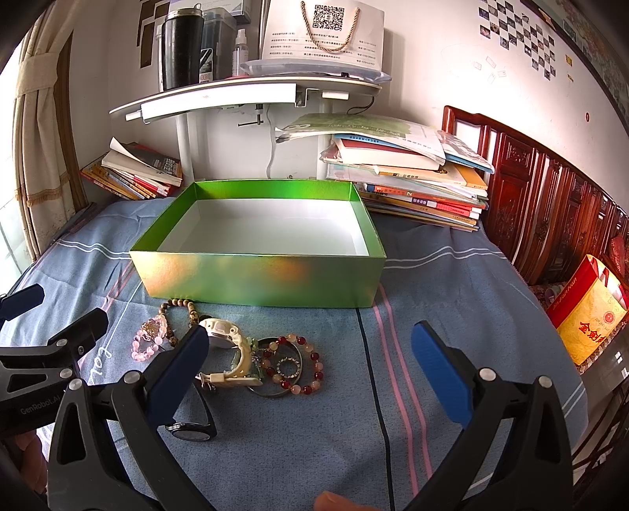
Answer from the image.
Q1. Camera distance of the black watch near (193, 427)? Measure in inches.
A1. 5.5 in

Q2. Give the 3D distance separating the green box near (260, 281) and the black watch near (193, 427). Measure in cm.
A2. 15.2 cm

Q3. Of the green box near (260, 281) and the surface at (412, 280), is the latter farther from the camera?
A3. yep

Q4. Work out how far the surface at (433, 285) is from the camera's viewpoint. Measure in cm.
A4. 29.0 cm

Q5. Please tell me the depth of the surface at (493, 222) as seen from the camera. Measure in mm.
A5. 634 mm

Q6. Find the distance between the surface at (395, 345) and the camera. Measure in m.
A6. 0.225 m

